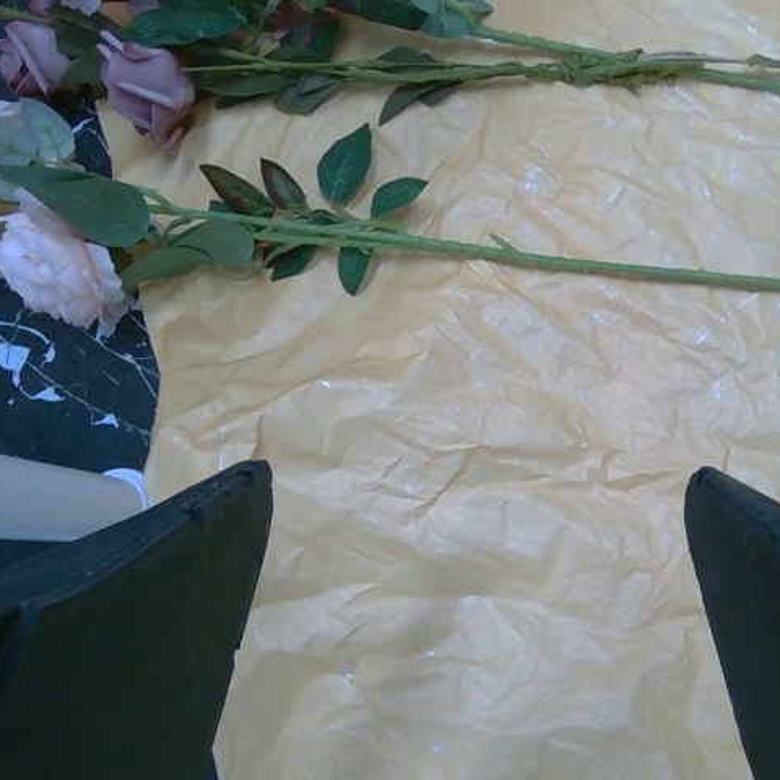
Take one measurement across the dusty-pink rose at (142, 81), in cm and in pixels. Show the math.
True span ≈ 3.4 cm
Edges: (129, 119), (155, 48)
Span in the image = √((155 - 129)² + (119 - 48)²) = 76 px
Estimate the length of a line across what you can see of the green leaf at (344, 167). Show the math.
True span ≈ 3.9 cm
Edges: (323, 196), (370, 134)
Span in the image = √((370 - 323)² + (196 - 134)²) = 78 px
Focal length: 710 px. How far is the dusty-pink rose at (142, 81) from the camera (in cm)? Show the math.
Depth = focal length × true span / span in the image = 710 × 3.4 / 76 = 31.8 cm
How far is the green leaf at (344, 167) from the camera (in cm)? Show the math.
Depth = focal length × true span / span in the image = 710 × 3.9 / 78 = 35.5 cm
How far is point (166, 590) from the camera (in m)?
0.102
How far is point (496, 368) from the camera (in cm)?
31.7
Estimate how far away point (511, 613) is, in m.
0.302
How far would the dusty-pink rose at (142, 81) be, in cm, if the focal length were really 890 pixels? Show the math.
Depth = focal length × true span / span in the image = 890 × 3.4 / 76 = 39.8 cm
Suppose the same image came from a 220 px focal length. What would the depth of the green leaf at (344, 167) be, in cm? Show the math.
Depth = focal length × true span / span in the image = 220 × 3.9 / 78 = 11.0 cm
